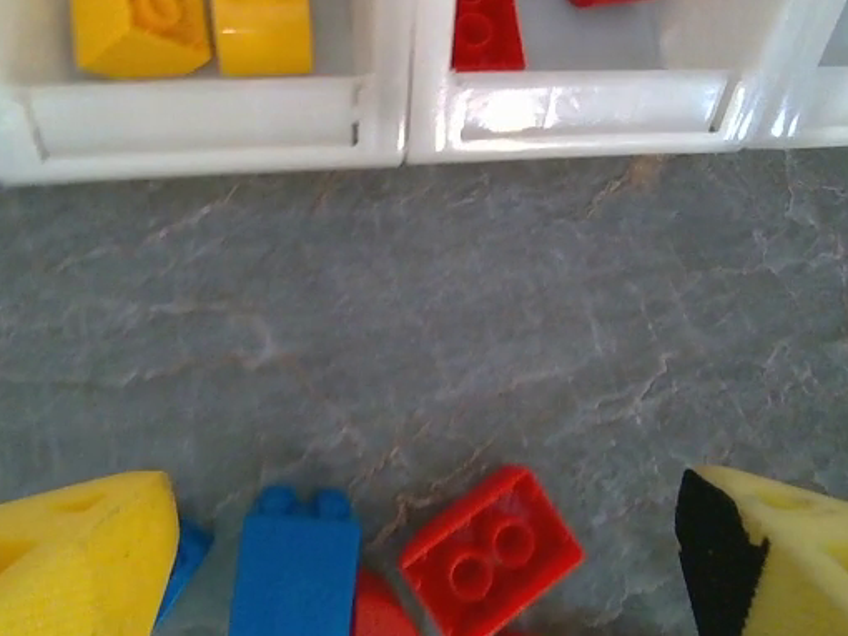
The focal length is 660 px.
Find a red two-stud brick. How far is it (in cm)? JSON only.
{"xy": [486, 556], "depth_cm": 19.2}
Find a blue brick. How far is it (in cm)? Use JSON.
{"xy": [291, 575], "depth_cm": 17.5}
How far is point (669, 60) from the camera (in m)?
0.252
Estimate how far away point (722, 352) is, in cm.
23.9
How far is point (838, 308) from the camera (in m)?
0.250
